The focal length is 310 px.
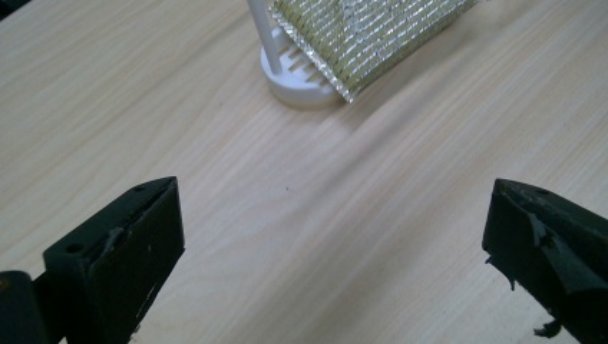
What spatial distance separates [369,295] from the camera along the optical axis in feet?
0.602

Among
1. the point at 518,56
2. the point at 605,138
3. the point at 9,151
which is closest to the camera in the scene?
the point at 605,138

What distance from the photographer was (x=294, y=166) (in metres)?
0.217

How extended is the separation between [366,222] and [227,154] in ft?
0.360

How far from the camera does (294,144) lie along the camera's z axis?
0.223 metres

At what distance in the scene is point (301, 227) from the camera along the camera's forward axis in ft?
0.665

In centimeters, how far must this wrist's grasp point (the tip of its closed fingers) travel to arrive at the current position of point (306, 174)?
10.1

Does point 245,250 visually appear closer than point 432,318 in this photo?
No

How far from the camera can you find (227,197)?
0.710 feet

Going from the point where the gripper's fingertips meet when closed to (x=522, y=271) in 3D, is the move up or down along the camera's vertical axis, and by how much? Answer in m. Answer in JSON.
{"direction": "down", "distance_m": 0.017}

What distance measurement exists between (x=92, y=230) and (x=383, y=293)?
0.528 ft

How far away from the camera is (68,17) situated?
0.299 m

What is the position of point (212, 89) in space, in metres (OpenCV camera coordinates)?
(-0.073, -0.066, 0.248)

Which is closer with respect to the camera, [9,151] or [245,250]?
[245,250]

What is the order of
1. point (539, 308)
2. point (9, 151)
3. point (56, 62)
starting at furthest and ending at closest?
point (56, 62) > point (9, 151) > point (539, 308)

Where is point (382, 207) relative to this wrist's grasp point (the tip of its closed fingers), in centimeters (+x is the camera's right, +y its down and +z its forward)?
(4.0, 1.5, 8.6)

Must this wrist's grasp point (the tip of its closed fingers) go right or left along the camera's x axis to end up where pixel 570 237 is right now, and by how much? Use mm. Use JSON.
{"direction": "right", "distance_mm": 47}

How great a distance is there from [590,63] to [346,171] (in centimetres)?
18.4

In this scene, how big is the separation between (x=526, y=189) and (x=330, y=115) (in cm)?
16.0

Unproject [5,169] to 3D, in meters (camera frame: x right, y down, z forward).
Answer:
(-0.239, -0.002, 0.247)

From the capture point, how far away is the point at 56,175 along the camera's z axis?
0.785ft

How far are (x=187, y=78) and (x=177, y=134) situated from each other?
0.167ft

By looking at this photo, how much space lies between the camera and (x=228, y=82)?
0.815 feet

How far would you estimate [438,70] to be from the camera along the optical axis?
22.7 cm

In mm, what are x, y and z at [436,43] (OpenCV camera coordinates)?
(101, -98, 235)

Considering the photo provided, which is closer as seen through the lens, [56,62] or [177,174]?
[177,174]

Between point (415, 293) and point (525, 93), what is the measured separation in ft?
0.509
